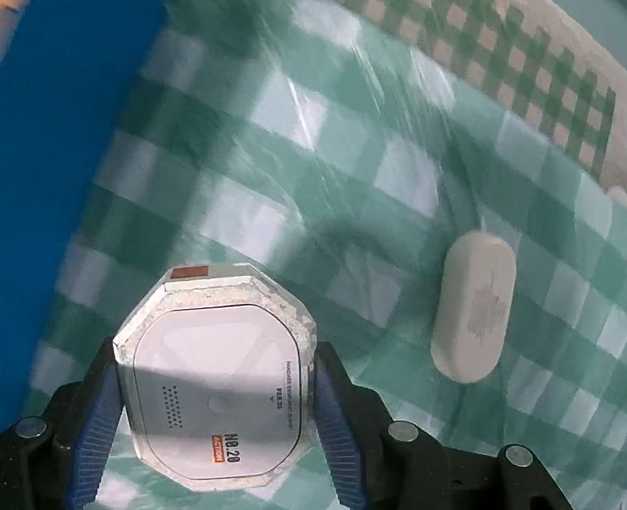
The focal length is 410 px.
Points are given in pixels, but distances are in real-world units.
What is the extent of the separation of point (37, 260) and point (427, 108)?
0.20 meters

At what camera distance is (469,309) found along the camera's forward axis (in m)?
0.19

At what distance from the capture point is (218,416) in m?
0.11

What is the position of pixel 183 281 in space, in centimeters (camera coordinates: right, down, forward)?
(-3.3, 0.7, 10.3)

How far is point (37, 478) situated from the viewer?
0.190 feet

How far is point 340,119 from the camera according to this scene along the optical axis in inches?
7.79

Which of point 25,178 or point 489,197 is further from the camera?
point 489,197

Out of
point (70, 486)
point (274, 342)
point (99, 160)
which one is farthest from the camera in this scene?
point (99, 160)

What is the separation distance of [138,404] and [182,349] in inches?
0.84

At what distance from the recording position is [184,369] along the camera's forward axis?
10.3cm

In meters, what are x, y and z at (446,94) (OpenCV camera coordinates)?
(0.075, -0.084, 0.205)

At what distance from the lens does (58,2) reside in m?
0.09

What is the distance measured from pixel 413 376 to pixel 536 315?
3.40 inches

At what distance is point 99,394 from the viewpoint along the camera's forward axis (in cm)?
8.2

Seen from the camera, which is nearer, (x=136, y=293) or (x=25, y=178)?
(x=25, y=178)

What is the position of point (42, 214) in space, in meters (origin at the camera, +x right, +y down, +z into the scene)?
(-0.107, -0.016, 0.139)

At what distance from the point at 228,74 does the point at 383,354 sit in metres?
0.16

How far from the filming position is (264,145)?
0.637 ft

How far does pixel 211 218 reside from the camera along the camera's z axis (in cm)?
19.3

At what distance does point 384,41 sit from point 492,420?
224 millimetres

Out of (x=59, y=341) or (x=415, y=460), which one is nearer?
(x=415, y=460)

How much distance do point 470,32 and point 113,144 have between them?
0.28m

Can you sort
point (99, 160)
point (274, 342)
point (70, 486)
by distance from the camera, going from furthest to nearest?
1. point (99, 160)
2. point (274, 342)
3. point (70, 486)
